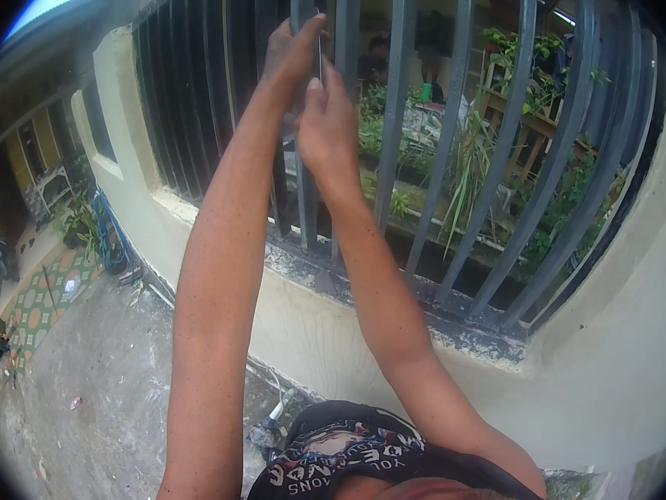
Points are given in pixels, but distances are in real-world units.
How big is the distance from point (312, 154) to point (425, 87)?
3.339 meters

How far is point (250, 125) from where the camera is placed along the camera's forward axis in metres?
0.221

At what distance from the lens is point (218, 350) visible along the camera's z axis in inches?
7.62

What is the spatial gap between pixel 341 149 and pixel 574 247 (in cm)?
30.3

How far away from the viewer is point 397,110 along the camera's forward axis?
247 millimetres

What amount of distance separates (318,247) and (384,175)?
0.697 ft

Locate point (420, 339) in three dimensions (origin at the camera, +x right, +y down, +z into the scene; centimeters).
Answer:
(10.8, 11.0, 29.0)

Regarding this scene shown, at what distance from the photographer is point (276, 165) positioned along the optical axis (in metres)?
0.408

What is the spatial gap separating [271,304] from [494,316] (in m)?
0.477

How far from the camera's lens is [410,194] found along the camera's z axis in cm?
145.7

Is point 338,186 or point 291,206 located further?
point 291,206

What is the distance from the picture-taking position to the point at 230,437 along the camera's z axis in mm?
156

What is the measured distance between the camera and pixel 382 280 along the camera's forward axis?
277mm

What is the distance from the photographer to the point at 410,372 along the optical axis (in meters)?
0.280

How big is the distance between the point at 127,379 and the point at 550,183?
2508 millimetres

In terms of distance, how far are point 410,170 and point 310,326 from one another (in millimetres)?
1218

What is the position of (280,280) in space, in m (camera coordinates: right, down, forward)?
(-0.102, 0.058, 0.488)

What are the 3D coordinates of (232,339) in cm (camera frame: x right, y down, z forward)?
(-8.9, 7.9, 20.6)

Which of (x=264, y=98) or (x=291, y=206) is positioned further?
(x=291, y=206)

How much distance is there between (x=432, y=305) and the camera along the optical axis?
0.401 m
